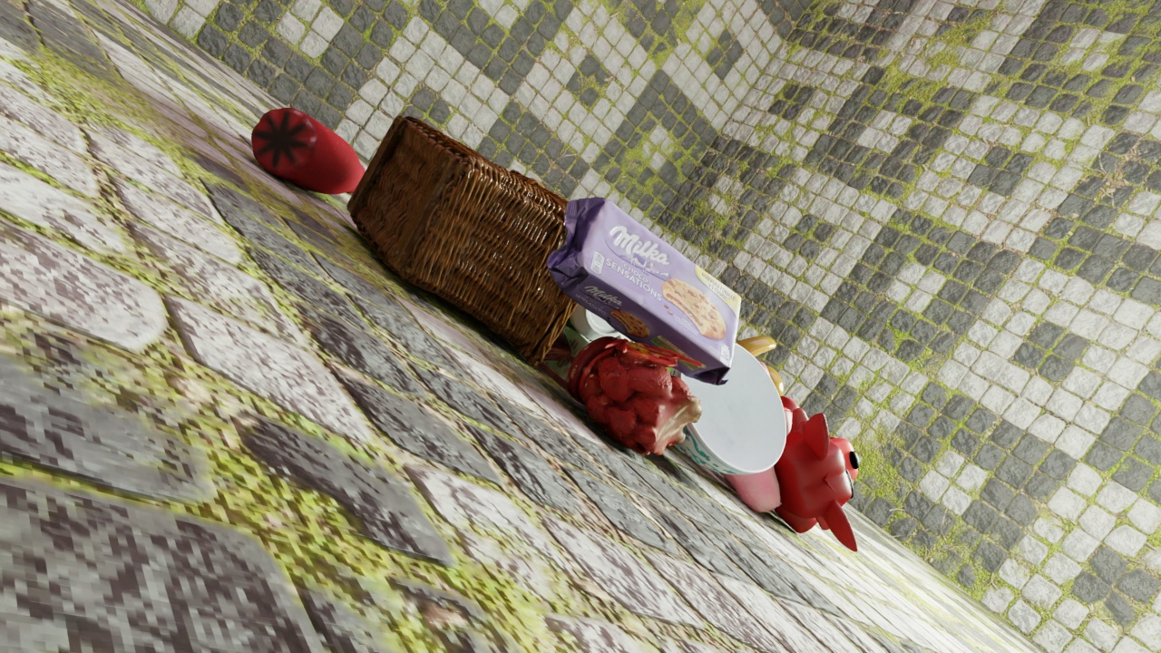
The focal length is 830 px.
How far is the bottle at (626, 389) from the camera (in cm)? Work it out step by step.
Edges: (582, 349), (683, 438)
Actual span across the line of sight ≈ 12.1 cm
Span in pixels = sqrt((683 - 582)^2 + (438 - 349)^2) = 135 px
Distance = focal length * actual span / span in pixels = 830 * 12.1 / 135 = 74.4 cm
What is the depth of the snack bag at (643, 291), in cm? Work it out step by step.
Edges: (564, 224), (733, 350)
Actual span across the line of sight ≈ 19.6 cm
Span in pixels = sqrt((733 - 564)^2 + (350 - 224)^2) = 211 px
Distance = focal length * actual span / span in pixels = 830 * 19.6 / 211 = 77.1 cm
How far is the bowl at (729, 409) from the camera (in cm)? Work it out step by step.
Edges: (736, 344), (735, 474)
Actual span across the line of sight ≈ 13.4 cm
Span in pixels = sqrt((736 - 735)^2 + (474 - 344)^2) = 130 px
Distance = focal length * actual span / span in pixels = 830 * 13.4 / 130 = 85.6 cm
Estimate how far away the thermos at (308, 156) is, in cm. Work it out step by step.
Edges: (254, 126), (361, 179)
Actual span across the line of sight ≈ 14.0 cm
Span in pixels = sqrt((361 - 254)^2 + (179 - 126)^2) = 119 px
Distance = focal length * actual span / span in pixels = 830 * 14.0 / 119 = 97.6 cm
